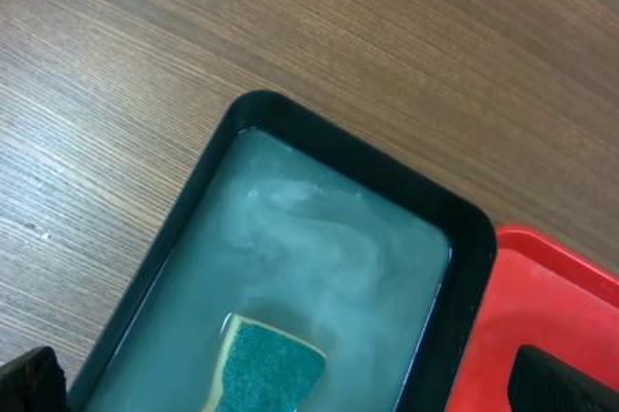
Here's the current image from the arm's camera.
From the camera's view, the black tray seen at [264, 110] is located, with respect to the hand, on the left.
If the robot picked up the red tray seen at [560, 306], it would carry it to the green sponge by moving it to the left in the frame.
